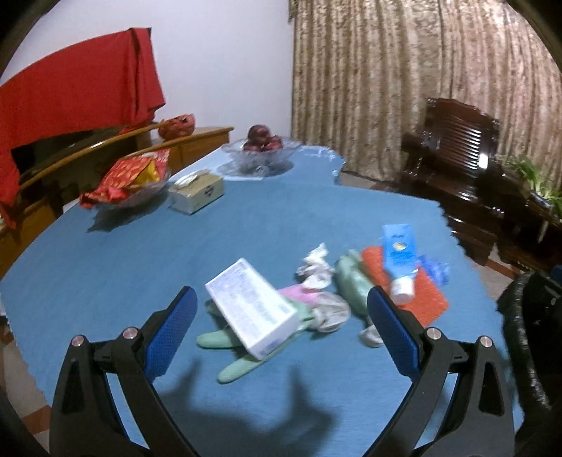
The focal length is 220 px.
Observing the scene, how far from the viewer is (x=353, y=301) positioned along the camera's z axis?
9.25 inches

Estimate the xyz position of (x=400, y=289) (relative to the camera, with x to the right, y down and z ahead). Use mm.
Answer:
(132, 65, 211)

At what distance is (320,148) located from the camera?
998 millimetres

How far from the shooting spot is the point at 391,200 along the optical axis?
1.574 ft

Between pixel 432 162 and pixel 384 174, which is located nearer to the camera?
pixel 432 162

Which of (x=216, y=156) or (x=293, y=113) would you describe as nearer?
(x=216, y=156)

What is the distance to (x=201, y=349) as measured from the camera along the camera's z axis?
0.205 m

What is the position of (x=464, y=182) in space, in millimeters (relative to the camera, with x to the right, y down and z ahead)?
(1431, -383, 1235)

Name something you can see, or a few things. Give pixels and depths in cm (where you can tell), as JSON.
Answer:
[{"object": "blue table", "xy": [245, 231], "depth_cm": 40.2}, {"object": "blue tube", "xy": [398, 254], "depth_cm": 26.0}, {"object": "white box", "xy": [251, 308], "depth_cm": 19.4}, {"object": "tissue box", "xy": [197, 190], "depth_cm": 45.3}, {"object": "glass fruit bowl", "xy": [260, 154]}, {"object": "red cloth", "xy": [70, 91]}]

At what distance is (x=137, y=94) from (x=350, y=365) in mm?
1397

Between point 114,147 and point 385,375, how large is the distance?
139.4 centimetres

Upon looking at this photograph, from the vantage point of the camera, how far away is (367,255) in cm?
26.4

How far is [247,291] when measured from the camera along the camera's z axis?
0.695 feet

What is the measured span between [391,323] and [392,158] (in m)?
2.257

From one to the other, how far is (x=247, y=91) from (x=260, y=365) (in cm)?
219.2

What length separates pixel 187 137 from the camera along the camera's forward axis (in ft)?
3.822

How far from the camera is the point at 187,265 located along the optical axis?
1.061 ft

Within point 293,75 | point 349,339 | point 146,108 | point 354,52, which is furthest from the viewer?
point 293,75
